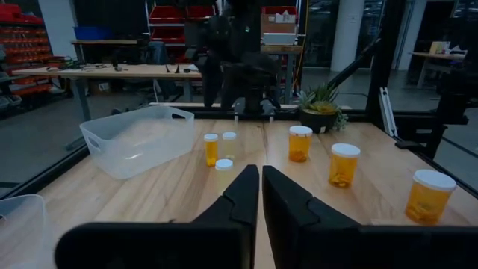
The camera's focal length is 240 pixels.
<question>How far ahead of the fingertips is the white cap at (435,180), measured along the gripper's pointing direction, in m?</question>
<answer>roughly 0.188 meters</answer>
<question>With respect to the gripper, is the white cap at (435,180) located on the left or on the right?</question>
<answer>right</answer>
